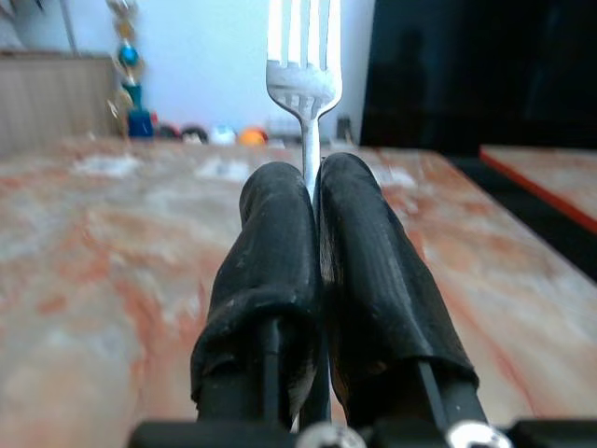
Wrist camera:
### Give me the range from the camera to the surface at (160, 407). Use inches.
roughly 9.6 inches

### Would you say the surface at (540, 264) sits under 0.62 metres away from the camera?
yes

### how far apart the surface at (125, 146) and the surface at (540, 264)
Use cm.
roughly 83.2 centimetres

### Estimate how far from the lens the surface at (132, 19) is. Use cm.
roughly 122.9 centimetres

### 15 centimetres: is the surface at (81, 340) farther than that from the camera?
yes

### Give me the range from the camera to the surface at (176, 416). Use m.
roughly 0.238 metres

